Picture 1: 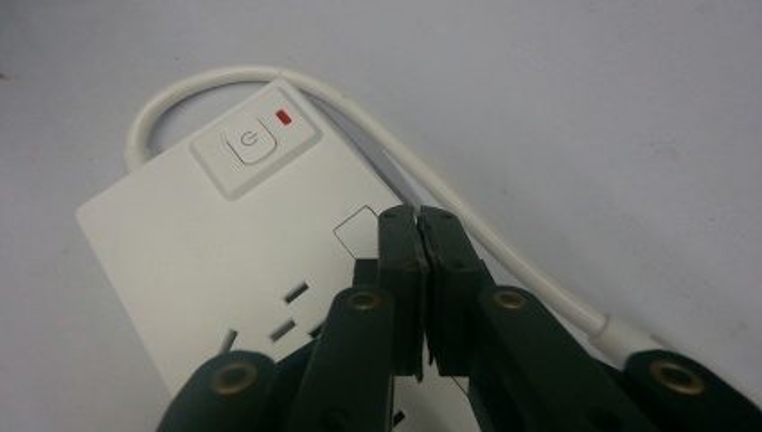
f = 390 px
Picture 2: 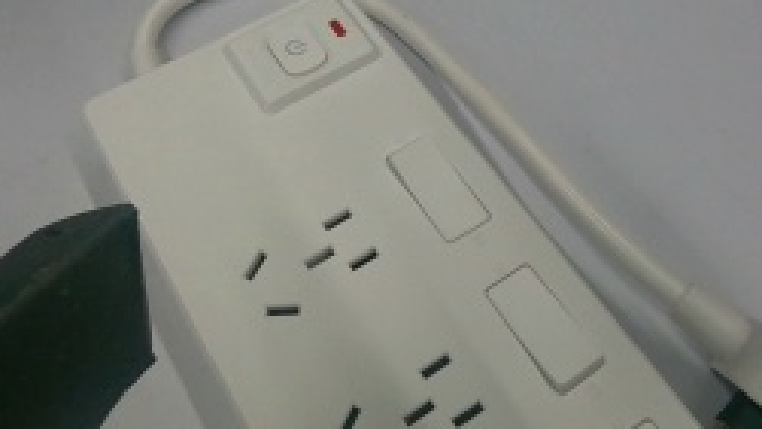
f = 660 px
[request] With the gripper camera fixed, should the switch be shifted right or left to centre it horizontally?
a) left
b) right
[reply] a) left
